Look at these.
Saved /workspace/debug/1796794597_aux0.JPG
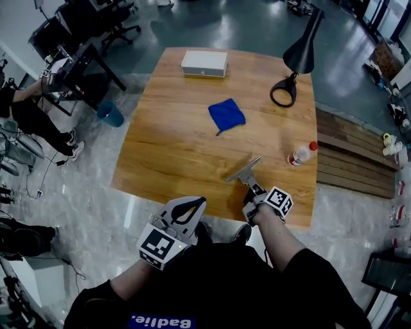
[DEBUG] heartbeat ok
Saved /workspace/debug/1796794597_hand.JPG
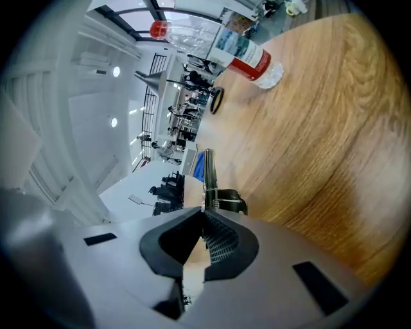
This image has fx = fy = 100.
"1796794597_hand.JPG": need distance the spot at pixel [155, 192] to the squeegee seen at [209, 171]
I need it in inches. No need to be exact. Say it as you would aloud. One hundred six inches
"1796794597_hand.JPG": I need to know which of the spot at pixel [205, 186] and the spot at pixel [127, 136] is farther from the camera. The spot at pixel [127, 136]
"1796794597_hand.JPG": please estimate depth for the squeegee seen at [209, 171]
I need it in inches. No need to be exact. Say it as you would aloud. Five inches
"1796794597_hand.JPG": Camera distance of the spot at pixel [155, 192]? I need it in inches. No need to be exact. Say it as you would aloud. Ninety-one inches
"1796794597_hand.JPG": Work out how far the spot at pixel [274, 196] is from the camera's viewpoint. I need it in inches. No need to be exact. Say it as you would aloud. Four inches
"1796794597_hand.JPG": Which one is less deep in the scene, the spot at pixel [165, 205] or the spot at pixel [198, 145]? The spot at pixel [198, 145]
